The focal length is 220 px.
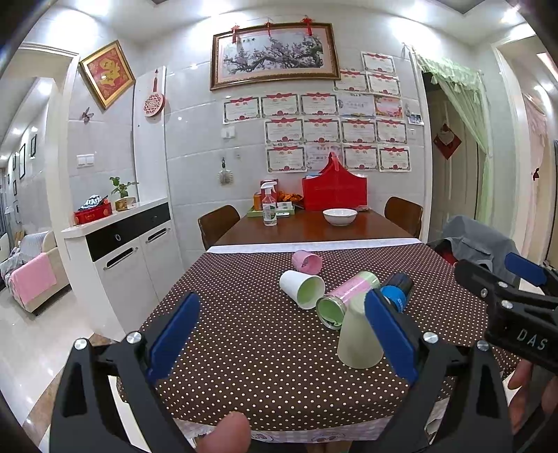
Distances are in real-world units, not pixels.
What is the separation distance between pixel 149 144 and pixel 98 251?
1058 millimetres

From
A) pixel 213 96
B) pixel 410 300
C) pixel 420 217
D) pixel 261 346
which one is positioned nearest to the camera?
pixel 261 346

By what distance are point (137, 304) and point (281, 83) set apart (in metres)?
1.84

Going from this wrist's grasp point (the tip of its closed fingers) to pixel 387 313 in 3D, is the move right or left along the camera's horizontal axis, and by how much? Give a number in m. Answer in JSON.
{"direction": "right", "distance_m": 0.050}

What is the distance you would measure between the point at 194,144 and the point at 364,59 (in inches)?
59.73

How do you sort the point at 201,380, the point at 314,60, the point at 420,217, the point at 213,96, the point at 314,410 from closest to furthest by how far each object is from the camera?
1. the point at 314,410
2. the point at 201,380
3. the point at 420,217
4. the point at 314,60
5. the point at 213,96

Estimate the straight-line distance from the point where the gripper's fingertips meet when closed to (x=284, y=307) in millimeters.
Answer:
337

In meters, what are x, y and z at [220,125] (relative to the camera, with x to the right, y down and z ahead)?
(-0.449, -0.802, 1.422)

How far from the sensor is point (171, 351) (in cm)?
7.3

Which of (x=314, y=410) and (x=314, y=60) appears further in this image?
(x=314, y=60)

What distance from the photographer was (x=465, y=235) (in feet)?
2.21

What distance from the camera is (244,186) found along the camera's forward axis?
155.0 cm

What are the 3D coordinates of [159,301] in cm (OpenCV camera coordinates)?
(-91.3, 51.7, 136.6)

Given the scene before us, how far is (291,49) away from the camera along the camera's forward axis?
118.6 cm

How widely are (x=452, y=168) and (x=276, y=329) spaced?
2.57 m

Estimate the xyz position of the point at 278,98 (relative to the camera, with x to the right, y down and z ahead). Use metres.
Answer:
(-0.018, -0.976, 1.338)

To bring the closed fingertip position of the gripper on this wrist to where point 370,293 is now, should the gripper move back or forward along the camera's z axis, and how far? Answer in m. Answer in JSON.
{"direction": "back", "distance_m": 0.024}

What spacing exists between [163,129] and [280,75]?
1.02 metres

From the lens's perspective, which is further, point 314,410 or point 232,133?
point 232,133

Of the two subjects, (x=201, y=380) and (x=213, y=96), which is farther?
(x=213, y=96)

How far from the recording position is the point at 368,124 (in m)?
1.34

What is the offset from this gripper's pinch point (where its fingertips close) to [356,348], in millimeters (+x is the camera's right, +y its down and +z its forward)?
(107, 129, 129)

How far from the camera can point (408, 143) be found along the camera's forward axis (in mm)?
1353

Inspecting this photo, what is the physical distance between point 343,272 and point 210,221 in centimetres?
76.3

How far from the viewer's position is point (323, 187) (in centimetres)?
131.5

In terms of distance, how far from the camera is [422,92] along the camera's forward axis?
118.8 centimetres

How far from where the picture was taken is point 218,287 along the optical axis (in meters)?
0.53
